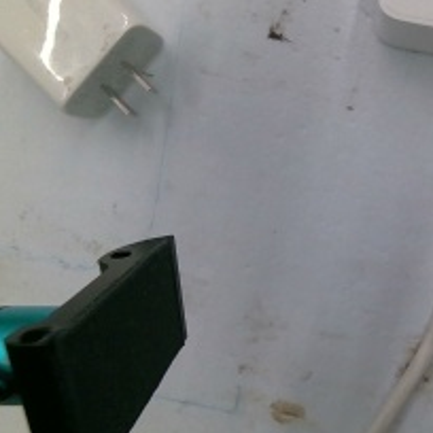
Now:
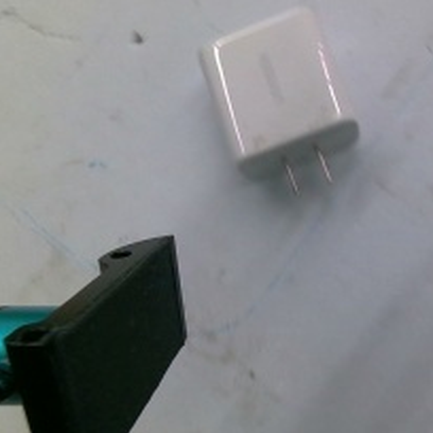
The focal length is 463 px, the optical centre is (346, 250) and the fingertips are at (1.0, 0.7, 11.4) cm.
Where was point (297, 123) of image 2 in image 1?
[92, 51]
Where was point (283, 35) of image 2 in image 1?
out of view
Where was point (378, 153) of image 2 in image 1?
[189, 43]
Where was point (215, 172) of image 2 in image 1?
[63, 125]
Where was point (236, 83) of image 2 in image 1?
[19, 36]
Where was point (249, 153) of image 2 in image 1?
[66, 97]
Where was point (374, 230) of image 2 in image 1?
[215, 114]
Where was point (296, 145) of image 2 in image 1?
[103, 71]
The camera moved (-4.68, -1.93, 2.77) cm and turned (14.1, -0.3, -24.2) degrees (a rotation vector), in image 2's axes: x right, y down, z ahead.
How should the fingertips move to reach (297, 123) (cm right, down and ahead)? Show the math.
Match in image 1: (92, 51)
Lens distortion: small
With the camera's turn undone = (92, 51) rotated by (-14.1, 0.3, 24.2) degrees = (190, 97)
Shift in x = 190 − 297 = -107 px
Pixels from centre = 190 − 346 = -156 px
Depth = (focal length × move right − pixels from centre × move ahead) / shift = (463 × (-4.68) − (-156) × 2.77) / (-107) = (-2166.84 − (-432.12)) / (-107) = -1734.72 / (-107) = 16.2 cm
Right of the camera = (x − centre x) × depth / focal length = (297 − 346) × 16.2 / 463 = -1.7 cm
Down from the camera = (y − centre y) × depth / focal length = (123 − 250) × 16.2 / 463 = -4.4 cm
Offset = (right, down, depth) − fingertips = (-1.7, -4.4, 16.2) − (1.0, 0.7, 11.4) = (-2.7, -5.1, 4.8) cm
Would closing now pinch that exact spot? no
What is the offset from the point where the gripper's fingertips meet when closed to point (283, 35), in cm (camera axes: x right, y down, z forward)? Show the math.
Match in image 1: out of view, so can't triangulate
Depth ≈ 16.3 cm
Right of the camera = (x − centre x) × depth / focal length = (283 − 346) × 16.3 / 463 = -2.2 cm
Down from the camera = (y − centre y) × depth / focal length = (35 − 250) × 16.3 / 463 = -7.6 cm
Offset = (right, down, depth) − fingertips = (-2.2, -7.6, 16.3) − (1.0, 0.7, 11.4) = (-3.2, -8.3, 4.9) cm
Would closing now pinch that exact spot? no
